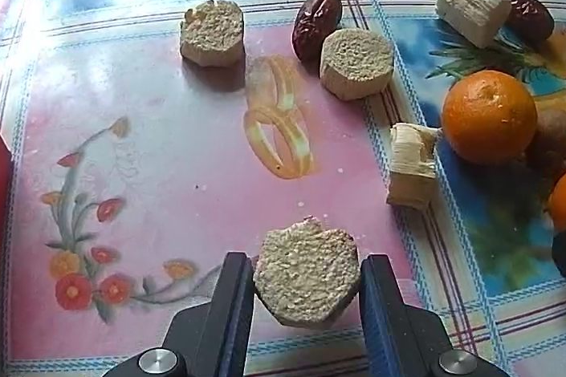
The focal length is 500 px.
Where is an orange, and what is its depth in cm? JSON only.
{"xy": [490, 112], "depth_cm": 15.3}
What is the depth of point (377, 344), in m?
0.092
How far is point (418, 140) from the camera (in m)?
0.149
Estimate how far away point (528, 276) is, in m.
0.150
